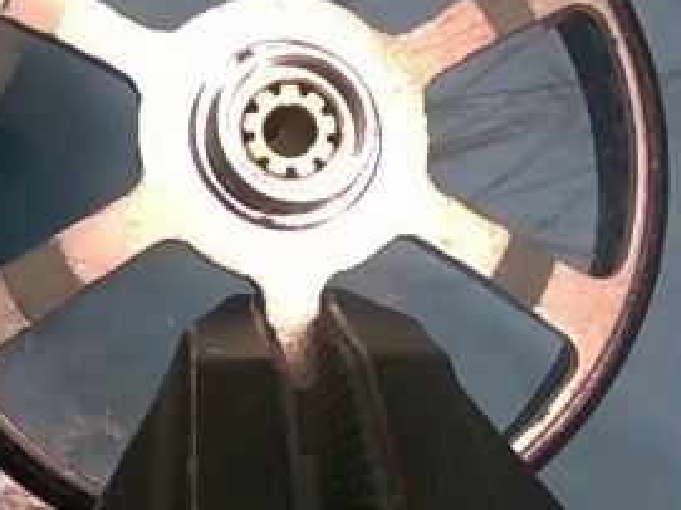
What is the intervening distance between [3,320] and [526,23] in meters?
0.062

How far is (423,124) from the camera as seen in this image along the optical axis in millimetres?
105

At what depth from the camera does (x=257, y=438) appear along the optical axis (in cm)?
7.4

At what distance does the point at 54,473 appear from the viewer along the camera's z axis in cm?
9.4

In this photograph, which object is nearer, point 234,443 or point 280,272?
point 234,443

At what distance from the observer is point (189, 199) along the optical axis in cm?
9.8

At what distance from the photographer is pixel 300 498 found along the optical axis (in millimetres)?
70

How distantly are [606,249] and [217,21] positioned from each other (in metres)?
0.048

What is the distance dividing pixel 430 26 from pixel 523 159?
0.322 feet

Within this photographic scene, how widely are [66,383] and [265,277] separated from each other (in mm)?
82

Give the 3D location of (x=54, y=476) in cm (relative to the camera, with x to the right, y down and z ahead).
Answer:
(-2.7, 2.1, 9.4)

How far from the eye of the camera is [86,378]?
6.67 inches

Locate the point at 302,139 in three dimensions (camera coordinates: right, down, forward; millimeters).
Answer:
(-4, -12, 101)

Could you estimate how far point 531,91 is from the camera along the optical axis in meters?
0.211

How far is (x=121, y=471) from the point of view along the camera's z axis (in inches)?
2.88

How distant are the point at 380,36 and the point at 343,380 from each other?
3.9 centimetres

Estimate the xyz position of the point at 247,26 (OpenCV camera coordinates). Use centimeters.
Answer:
(-0.9, -2.3, 10.0)

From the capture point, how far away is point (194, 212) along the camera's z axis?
98 mm
